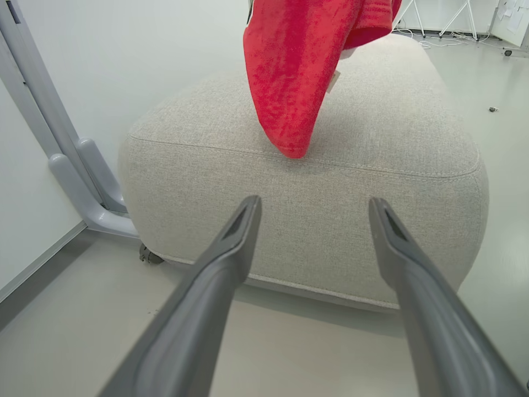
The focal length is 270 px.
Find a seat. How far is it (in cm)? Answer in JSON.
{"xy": [306, 221], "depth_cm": 34.4}
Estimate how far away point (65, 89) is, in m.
0.521
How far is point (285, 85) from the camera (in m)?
0.264
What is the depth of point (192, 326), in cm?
6.0
